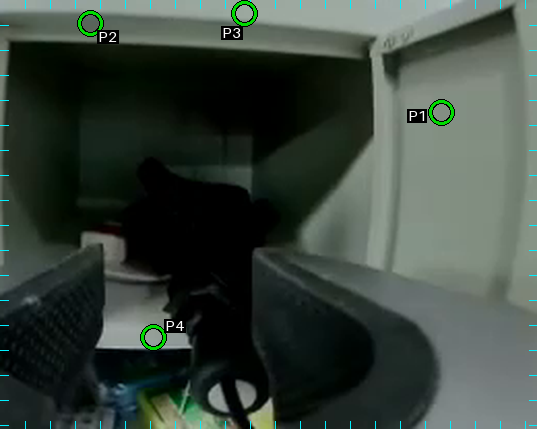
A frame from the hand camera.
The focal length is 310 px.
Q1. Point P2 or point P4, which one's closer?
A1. Point P2.

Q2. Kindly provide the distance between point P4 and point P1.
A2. 23.7 cm.

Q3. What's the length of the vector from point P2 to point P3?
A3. 9.5 cm.

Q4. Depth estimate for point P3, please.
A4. 15.7 cm.

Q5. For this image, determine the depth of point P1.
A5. 15.8 cm.

